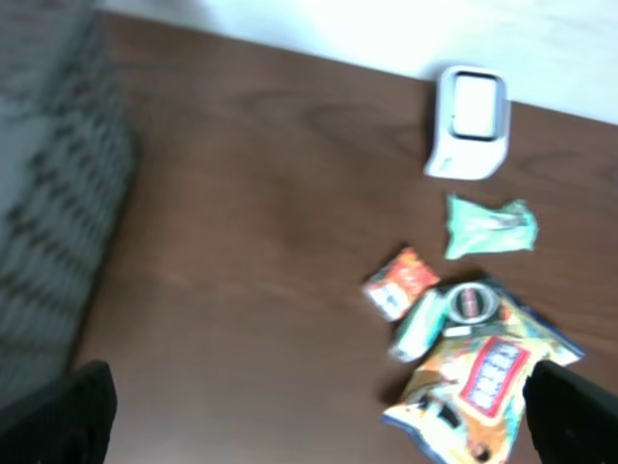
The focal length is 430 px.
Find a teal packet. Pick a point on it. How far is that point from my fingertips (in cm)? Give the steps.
Where the fingertips would meet: pixel (312, 386), depth ≈ 9.5 cm
Teal packet: pixel (489, 230), depth ≈ 51.6 cm
Forward = object depth − fingertip depth = 51.6 − 9.5 = 42.1 cm
Right of the fingertips ≈ 21.2 cm
Down from the fingertips ≈ -4.0 cm
Straight-line distance = √(forward² + right² + down²) = √(42.1² + 21.2² + (-4.0)²) = 47.3 cm
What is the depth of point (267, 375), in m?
0.459
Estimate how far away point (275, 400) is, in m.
0.453
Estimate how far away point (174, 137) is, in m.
0.529
